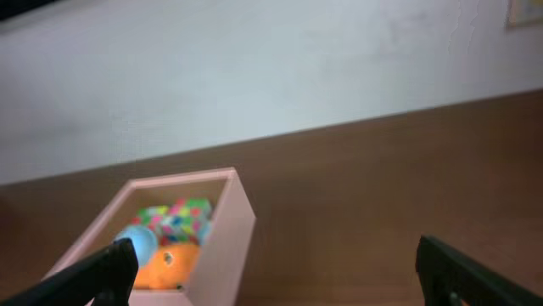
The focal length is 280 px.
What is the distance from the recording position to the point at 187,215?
40.7cm

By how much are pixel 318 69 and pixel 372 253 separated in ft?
1.233

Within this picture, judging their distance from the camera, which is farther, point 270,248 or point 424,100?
point 424,100

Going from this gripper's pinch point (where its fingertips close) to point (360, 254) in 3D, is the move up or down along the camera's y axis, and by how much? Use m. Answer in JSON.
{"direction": "down", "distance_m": 0.094}

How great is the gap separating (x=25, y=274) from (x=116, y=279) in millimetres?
582

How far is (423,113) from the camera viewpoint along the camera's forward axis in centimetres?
57.8

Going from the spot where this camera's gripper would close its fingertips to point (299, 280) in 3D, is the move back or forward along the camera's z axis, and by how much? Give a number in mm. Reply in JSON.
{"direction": "forward", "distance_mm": 247}

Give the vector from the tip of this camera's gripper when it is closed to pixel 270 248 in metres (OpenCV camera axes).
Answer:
(0.002, 0.102, 0.298)

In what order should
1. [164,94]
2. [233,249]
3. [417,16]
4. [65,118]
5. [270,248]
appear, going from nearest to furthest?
[233,249], [270,248], [417,16], [164,94], [65,118]

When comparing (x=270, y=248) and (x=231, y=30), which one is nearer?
(x=270, y=248)

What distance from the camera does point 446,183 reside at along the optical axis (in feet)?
1.335

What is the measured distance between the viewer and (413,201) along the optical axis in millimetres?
394

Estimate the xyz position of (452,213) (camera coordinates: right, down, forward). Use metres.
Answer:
(0.243, 0.081, 0.362)

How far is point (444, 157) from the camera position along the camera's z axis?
0.453m

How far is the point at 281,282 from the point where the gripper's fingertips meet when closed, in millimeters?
281

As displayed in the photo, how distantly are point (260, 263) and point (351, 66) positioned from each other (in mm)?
416

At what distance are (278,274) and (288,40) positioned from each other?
425 millimetres

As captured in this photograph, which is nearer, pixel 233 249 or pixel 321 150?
pixel 233 249

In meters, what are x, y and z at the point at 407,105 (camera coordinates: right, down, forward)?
(0.300, -0.100, 0.593)

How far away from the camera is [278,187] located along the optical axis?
0.501 m

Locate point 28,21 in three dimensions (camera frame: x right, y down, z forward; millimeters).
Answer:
(-508, -275, 576)

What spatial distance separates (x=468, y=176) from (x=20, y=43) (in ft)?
2.994

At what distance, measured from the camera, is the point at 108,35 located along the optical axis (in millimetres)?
575

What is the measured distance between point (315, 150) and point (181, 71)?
33.6 centimetres

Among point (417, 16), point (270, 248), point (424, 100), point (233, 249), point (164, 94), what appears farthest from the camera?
point (164, 94)

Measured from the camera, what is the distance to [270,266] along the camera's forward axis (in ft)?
1.209

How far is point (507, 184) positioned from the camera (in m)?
0.376
